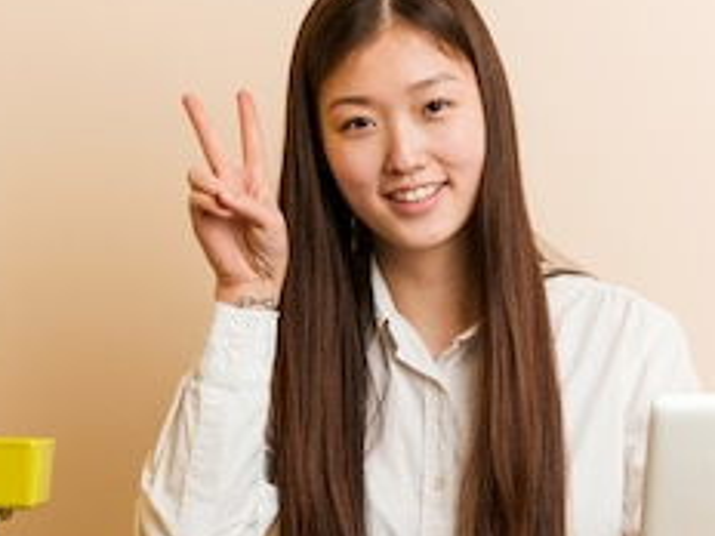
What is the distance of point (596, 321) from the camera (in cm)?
310

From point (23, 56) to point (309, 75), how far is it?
62 centimetres

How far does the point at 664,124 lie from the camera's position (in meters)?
3.61

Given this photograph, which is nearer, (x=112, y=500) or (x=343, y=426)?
(x=343, y=426)

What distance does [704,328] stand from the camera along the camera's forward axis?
363 cm

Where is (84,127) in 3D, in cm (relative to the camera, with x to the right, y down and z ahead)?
(-40, -20, 356)

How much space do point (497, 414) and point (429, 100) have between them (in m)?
0.39

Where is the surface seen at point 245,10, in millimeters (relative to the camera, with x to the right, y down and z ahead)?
(-163, -373, 3564)

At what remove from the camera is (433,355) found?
312 cm

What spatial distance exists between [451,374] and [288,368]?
0.21 meters

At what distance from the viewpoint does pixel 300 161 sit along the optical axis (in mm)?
3094

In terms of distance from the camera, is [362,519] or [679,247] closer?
[362,519]

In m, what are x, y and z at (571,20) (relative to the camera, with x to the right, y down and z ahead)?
(0.31, -0.36, 3.61)

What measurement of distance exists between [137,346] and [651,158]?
80 centimetres

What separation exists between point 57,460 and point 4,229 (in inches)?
13.6

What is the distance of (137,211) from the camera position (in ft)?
11.8

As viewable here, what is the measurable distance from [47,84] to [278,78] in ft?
1.10

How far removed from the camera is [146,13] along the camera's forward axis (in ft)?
11.7

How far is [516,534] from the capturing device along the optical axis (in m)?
2.96

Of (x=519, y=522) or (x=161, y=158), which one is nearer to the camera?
(x=519, y=522)

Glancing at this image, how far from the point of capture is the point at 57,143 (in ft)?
11.7
